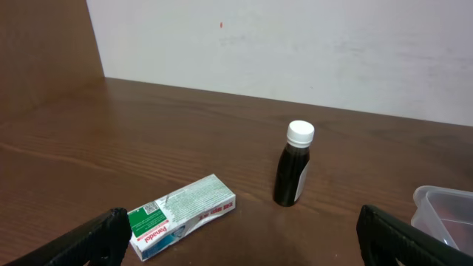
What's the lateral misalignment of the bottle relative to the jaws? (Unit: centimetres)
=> 6.6 cm to the right
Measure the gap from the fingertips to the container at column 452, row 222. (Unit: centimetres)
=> 24.5 cm
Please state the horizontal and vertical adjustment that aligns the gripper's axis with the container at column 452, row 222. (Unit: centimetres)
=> 20.2 cm to the right, 10.1 cm down
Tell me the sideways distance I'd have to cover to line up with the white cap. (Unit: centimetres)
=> 7.2 cm to the right
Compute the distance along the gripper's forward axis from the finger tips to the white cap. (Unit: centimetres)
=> 17.7 cm
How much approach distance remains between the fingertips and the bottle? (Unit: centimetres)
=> 17.0 cm
